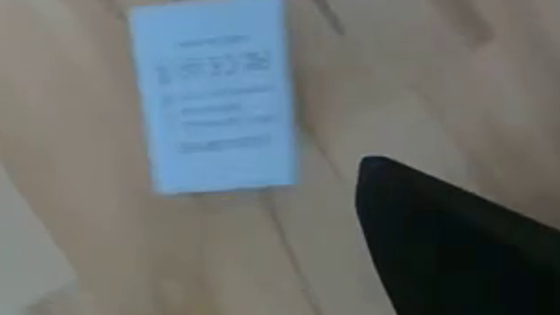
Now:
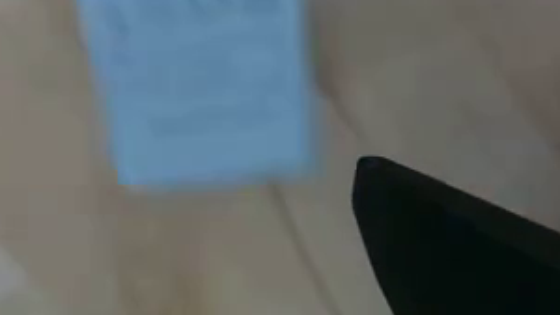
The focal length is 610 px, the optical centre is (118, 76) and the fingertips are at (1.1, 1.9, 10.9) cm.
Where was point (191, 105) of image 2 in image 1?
[211, 134]
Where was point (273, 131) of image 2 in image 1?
[268, 155]
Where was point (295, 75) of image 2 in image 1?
[285, 116]
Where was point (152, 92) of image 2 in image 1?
[183, 124]
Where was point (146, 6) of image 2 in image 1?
[182, 65]
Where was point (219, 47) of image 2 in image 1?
[232, 95]
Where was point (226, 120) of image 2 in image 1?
[235, 145]
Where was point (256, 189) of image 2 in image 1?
[258, 207]
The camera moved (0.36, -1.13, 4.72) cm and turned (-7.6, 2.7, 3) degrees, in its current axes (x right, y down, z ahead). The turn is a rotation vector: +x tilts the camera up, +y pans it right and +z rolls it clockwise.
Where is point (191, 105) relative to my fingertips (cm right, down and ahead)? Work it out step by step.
Same point in image 1: (211, 134)
Lens distortion: small
With the camera's turn undone = (211, 134) rotated by (7.6, -2.7, -3) degrees = (182, 49)
Shift in y = 49 − 105 = -56 px
Pixels from centre = 49 − 76 = -27 px
Depth = (focal length × move down − pixels from centre × move ahead) / shift = (610 × (-1.13) − (-27) × 4.72) / (-56) = (-689.3 − (-127.44)) / (-56) = -561.86 / (-56) = 10.0 cm
Right of the camera = (x − centre x) × depth / focal length = (191 − 118) × 10.0 / 610 = 1.2 cm
Down from the camera = (y − centre y) × depth / focal length = (105 − 76) × 10.0 / 610 = 0.5 cm
Offset = (right, down, depth) − fingertips = (1.2, 0.5, 10.0) − (1.1, 1.9, 10.9) = (0.1, -1.4, -0.9) cm
Between the fingers? maybe
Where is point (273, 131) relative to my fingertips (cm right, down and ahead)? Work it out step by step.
Same point in image 1: (268, 155)
Lens distortion: small
With the camera's turn undone = (268, 155) rotated by (7.6, -2.7, -3) degrees = (239, 66)
Shift in y = 66 − 131 = -65 px
Pixels from centre = 66 − 76 = -10 px
Depth = (focal length × move down − pixels from centre × move ahead) / shift = (610 × (-1.13) − (-10) × 4.72) / (-65) = (-689.3 − (-47.2)) / (-65) = -642.1 / (-65) = 9.9 cm
Right of the camera = (x − centre x) × depth / focal length = (273 − 118) × 9.9 / 610 = 2.5 cm
Down from the camera = (y − centre y) × depth / focal length = (131 − 76) × 9.9 / 610 = 0.9 cm
Offset = (right, down, depth) − fingertips = (2.5, 0.9, 9.9) − (1.1, 1.9, 10.9) = (1.4, -1.0, -1.0) cm
Between the fingers? maybe
